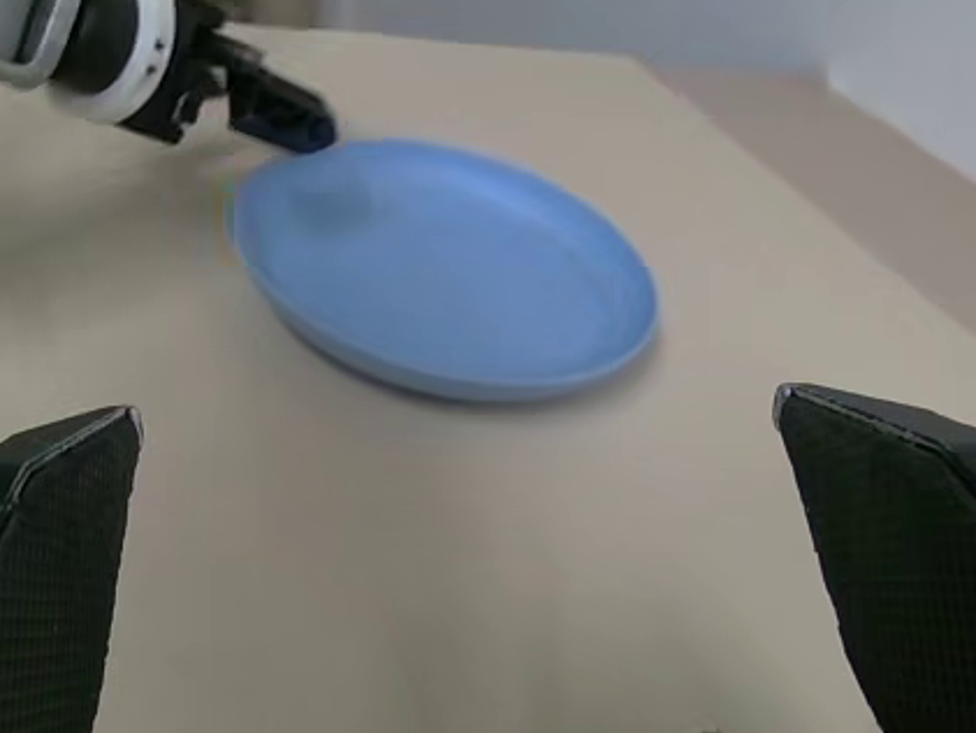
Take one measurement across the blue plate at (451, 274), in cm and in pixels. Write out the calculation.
Actual span ~ 19.2 cm
Endpoints: (230, 219), (652, 325)
Apparent span = sqrt((652 - 230)**2 + (325 - 219)**2) = 435 px
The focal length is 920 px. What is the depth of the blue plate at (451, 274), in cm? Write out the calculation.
Depth = focal length * actual span / apparent span = 920 * 19.2 / 435 = 40.6 cm
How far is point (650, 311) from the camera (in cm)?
41.2
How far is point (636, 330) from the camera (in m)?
0.405
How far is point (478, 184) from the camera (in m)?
0.489
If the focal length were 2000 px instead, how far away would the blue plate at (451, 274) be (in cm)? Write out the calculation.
Depth = focal length * actual span / apparent span = 2000 * 19.2 / 435 = 88.3 cm
